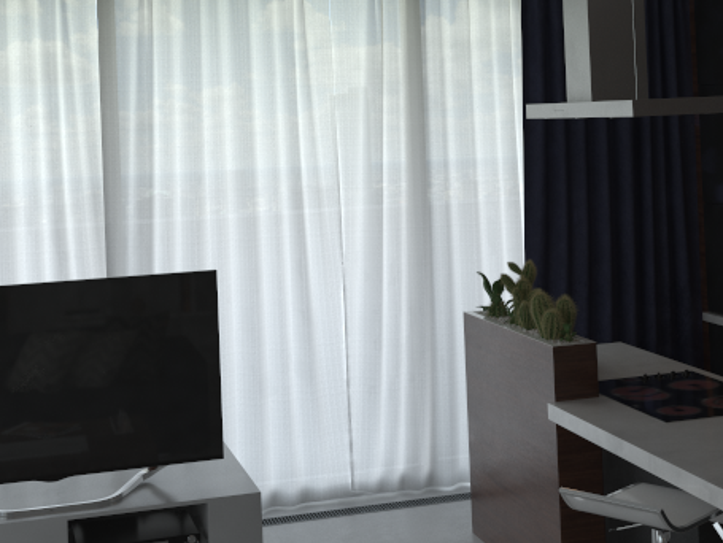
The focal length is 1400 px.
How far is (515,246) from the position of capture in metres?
7.00

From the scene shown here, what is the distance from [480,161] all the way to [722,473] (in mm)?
3084

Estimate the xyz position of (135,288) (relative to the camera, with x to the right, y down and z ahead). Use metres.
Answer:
(-0.82, 0.05, 5.26)

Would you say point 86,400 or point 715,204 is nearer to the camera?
point 86,400

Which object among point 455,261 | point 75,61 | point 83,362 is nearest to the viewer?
point 83,362

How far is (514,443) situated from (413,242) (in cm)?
148

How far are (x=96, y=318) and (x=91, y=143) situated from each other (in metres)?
1.49

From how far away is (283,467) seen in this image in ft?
22.4

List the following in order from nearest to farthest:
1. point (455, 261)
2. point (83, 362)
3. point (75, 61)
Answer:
point (83, 362), point (75, 61), point (455, 261)

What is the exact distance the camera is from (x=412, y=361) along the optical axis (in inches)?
274

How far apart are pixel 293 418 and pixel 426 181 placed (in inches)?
50.8

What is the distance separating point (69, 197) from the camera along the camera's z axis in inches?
257

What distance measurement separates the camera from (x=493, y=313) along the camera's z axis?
19.7 ft

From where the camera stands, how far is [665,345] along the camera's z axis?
724 cm

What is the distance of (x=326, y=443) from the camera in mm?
6885

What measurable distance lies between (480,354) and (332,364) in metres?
1.05

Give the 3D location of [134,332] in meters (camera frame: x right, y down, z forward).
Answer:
(-0.83, 0.22, 5.27)

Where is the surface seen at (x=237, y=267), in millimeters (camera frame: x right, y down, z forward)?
(-582, -25, 6725)

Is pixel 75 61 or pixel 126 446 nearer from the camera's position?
pixel 126 446

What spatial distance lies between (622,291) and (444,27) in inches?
63.9

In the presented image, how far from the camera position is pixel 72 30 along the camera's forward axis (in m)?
6.43

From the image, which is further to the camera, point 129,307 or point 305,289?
point 305,289

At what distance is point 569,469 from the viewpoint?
5.29 meters
